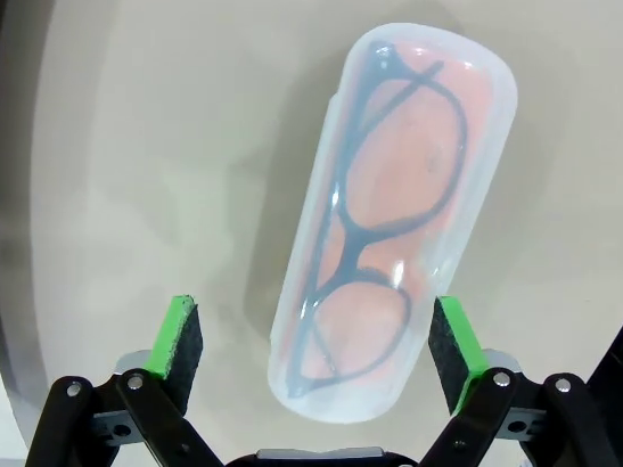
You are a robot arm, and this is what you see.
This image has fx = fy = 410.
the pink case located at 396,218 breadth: 70 mm
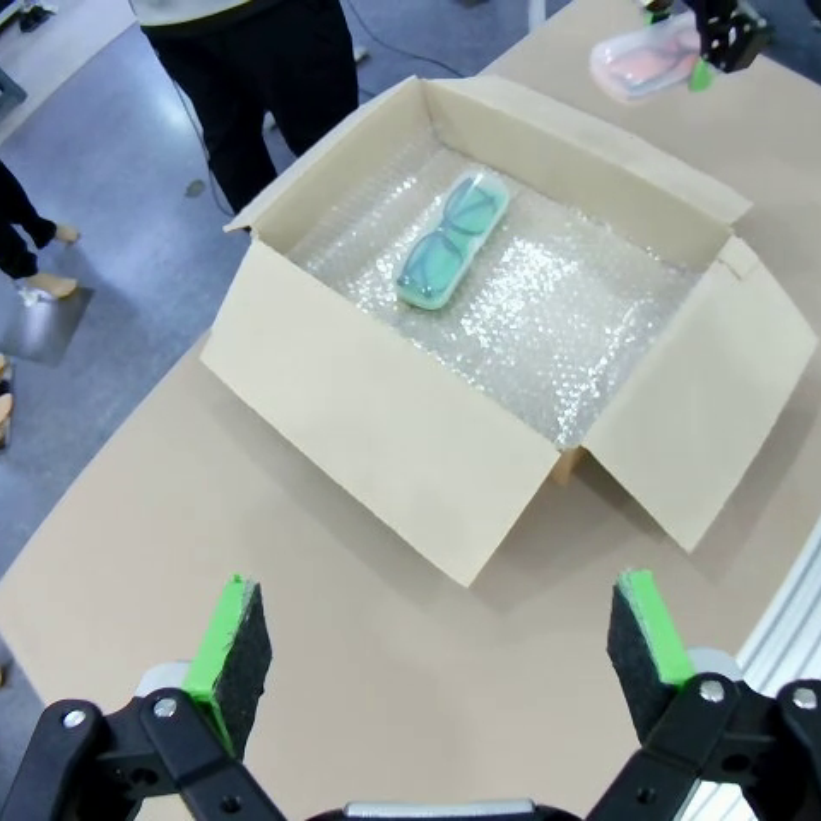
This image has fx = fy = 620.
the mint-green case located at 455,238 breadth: 50 mm
